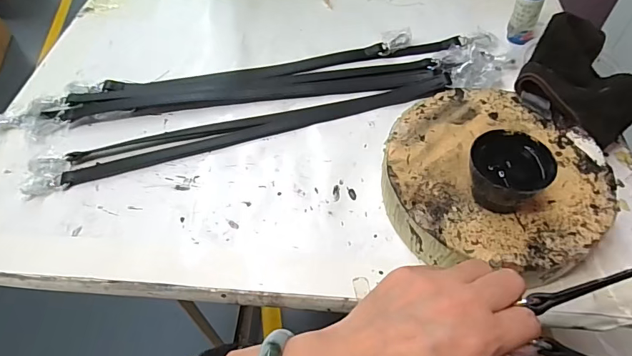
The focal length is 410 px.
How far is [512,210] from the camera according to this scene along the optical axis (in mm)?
354

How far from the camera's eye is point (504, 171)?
1.104 ft

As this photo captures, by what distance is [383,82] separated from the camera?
1.679 feet

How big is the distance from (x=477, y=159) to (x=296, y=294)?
19.7 centimetres

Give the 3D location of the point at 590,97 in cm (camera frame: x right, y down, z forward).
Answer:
(27.5, -8.1, 40.6)

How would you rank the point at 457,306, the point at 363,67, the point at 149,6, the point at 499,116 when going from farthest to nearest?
the point at 149,6
the point at 363,67
the point at 499,116
the point at 457,306

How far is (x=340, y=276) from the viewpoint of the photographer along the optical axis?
38.6cm

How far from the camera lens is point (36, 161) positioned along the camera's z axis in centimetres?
45.7

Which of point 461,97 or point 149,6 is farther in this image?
point 149,6

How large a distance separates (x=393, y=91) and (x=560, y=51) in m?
0.19

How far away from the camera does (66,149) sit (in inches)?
18.75

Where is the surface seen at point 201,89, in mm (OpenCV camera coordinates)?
(-150, -116, 530)

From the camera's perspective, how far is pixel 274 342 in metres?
0.25

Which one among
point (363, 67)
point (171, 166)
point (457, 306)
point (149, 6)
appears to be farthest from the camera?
point (149, 6)

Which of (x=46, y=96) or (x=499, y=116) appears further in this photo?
(x=46, y=96)

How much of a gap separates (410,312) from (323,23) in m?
0.47

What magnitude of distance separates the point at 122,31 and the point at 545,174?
58.9 cm

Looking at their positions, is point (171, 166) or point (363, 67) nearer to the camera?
point (171, 166)

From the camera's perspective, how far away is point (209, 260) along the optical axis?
0.40 metres

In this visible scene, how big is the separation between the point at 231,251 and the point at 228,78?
0.25 metres

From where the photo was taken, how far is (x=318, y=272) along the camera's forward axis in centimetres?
39.1

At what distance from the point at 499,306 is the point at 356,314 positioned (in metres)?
0.08

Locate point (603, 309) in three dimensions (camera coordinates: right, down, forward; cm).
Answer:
(24.4, 11.1, 35.7)
